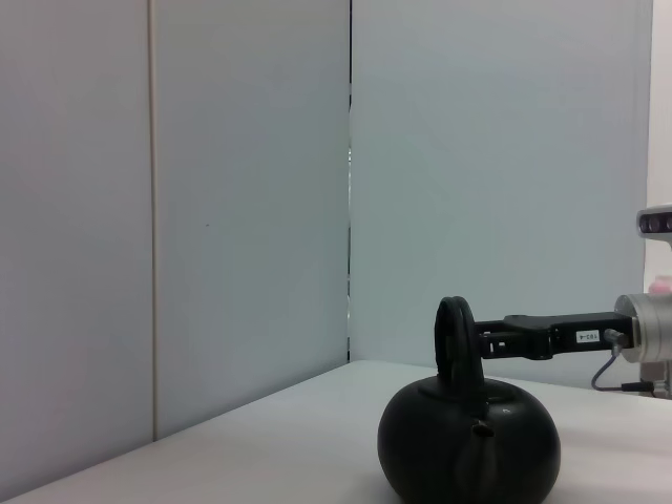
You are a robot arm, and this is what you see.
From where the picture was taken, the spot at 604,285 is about 830 millimeters away.
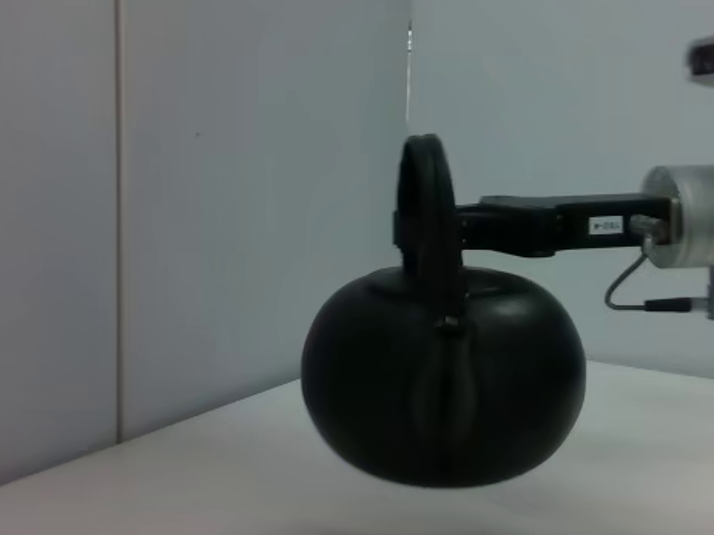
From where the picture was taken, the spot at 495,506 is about 544 millimeters away.
